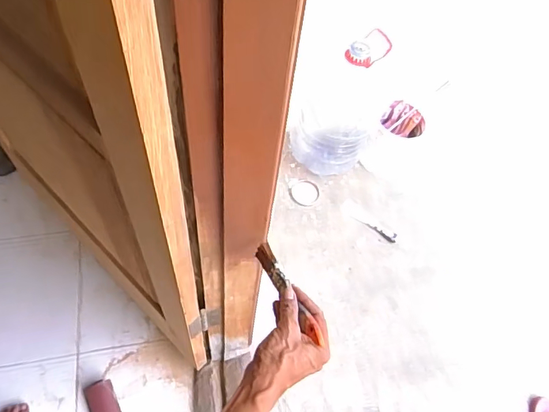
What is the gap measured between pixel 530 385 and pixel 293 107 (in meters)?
1.037

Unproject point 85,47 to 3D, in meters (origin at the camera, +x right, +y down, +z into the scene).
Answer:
(-0.172, -0.144, 0.410)

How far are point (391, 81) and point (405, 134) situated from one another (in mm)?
175

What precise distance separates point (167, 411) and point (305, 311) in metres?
0.795

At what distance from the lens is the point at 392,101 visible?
146.6 cm

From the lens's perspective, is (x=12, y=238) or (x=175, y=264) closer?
(x=175, y=264)

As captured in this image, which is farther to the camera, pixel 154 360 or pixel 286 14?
pixel 154 360

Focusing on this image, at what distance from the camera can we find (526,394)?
46.93 inches

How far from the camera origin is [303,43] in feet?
4.596

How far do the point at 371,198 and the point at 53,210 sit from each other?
1.012m

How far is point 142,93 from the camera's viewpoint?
381 mm

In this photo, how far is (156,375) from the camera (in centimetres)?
121.6

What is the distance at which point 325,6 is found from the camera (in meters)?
1.394

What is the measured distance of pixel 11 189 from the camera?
143.4 centimetres

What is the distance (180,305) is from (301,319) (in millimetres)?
312

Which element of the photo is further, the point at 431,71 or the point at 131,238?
the point at 431,71

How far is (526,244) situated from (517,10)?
4.230ft

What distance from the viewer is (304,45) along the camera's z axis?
1.408 m

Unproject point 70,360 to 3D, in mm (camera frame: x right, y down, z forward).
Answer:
(-550, 415, 1215)

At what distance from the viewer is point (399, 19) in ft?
4.688

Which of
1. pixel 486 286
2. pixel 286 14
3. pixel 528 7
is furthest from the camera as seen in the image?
pixel 528 7

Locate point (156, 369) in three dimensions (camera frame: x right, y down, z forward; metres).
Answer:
(-0.319, 0.441, 1.223)

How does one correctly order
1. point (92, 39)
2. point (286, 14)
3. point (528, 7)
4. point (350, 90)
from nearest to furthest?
point (286, 14)
point (92, 39)
point (350, 90)
point (528, 7)
